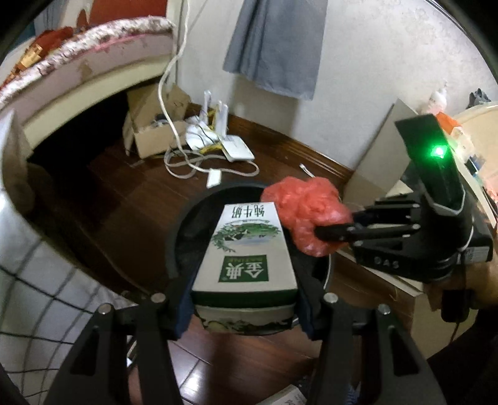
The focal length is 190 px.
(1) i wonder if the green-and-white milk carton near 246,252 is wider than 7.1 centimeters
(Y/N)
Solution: N
